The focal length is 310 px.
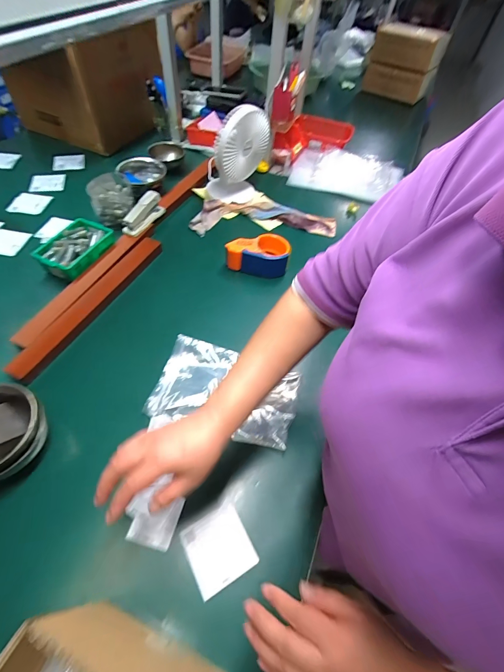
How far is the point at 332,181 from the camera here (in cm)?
94.7

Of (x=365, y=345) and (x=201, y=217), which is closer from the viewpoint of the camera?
(x=365, y=345)

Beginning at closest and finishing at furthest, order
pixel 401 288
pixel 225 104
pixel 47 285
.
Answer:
pixel 401 288
pixel 47 285
pixel 225 104

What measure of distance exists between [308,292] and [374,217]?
101 millimetres

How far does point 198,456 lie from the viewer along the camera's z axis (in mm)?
333

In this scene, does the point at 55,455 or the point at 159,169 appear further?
the point at 159,169

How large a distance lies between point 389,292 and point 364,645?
0.289 m

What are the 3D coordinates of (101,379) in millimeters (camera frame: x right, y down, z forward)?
(-309, 90, 645)

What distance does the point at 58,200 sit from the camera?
85.0 centimetres

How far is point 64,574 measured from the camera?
50.3 cm

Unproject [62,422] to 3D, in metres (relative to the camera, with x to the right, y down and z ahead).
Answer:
(-0.345, 0.158, 0.572)

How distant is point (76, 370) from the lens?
60.4 cm

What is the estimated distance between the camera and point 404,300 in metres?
0.230

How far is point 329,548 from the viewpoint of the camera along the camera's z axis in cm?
42.8

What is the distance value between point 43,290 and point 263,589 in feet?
2.224

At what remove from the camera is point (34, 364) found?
0.545 meters

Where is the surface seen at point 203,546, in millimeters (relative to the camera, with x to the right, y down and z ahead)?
(-65, 281, 420)

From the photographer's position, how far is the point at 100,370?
2.111 ft

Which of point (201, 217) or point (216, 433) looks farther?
point (201, 217)

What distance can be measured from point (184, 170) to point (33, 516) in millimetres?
951

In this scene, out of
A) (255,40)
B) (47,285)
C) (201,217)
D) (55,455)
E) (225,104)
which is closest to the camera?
(55,455)

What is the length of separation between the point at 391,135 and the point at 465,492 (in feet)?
5.078

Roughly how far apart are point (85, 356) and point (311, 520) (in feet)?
1.641
